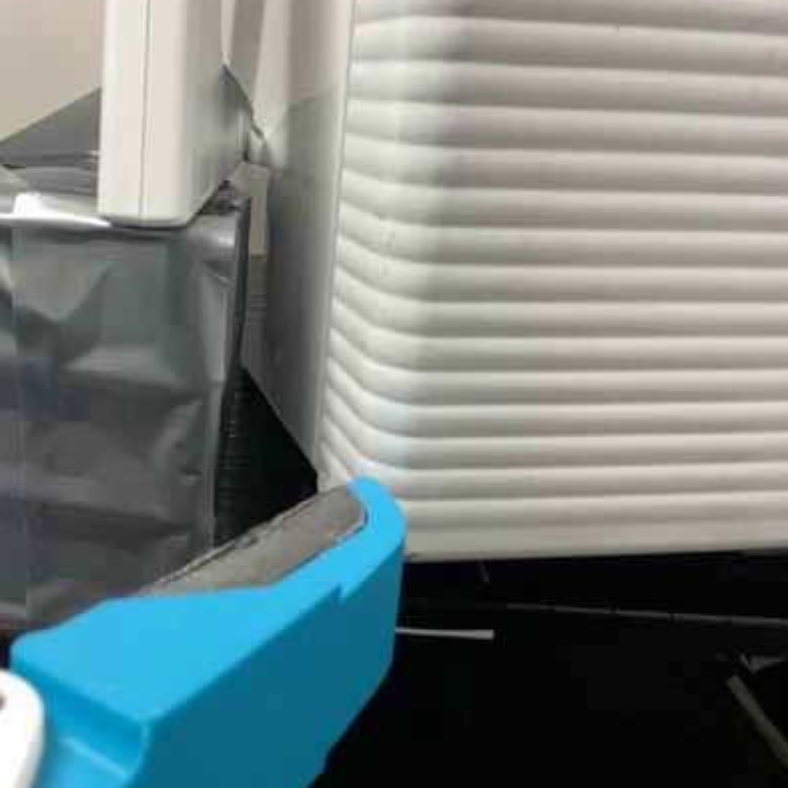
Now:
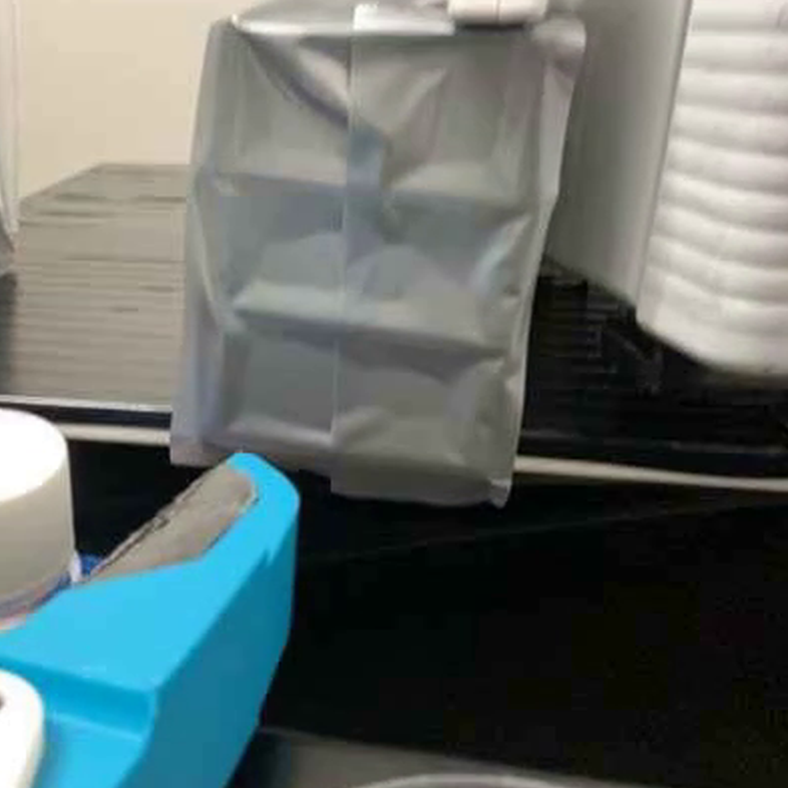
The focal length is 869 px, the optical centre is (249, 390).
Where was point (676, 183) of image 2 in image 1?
[334, 371]
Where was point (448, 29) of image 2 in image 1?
[105, 224]
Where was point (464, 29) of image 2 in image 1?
[119, 226]
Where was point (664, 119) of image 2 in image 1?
[326, 307]
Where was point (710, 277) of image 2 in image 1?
[357, 469]
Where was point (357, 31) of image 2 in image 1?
[16, 218]
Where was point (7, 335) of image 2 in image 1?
out of view
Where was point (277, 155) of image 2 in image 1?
out of view
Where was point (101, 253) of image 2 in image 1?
out of view
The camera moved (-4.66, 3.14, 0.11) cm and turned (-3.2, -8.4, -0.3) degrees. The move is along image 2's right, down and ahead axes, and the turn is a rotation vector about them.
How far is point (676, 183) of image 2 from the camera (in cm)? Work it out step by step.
In image 1: (334, 371)
Lens distortion: small
Without the rotation = (334, 371) rotated by (3.2, 8.4, 0.3) degrees = (466, 322)
Parallax in x = 466 - 676 = -210 px
Pixels from centre = 466 - 249 = 217 px
Depth = (focal length * move right - pixels from centre * move ahead) / parallax = (869 * (-4.66) - 217 * 0.11) / (-210) = (-4049.54 - 23.87) / (-210) = -4073.41 / (-210) = 19.4 cm
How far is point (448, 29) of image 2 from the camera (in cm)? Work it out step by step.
In image 1: (105, 224)
Lens distortion: small
Without the rotation = (105, 224) rotated by (3.2, 8.4, 0.3) degrees = (234, 175)
Parallax in x = 234 - 448 = -214 px
Pixels from centre = 234 - 249 = -15 px
Depth = (focal length * move right - pixels from centre * move ahead) / parallax = (869 * (-4.66) - (-15) * 0.11) / (-214) = (-4049.54 - (-1.65)) / (-214) = -4047.89 / (-214) = 18.9 cm
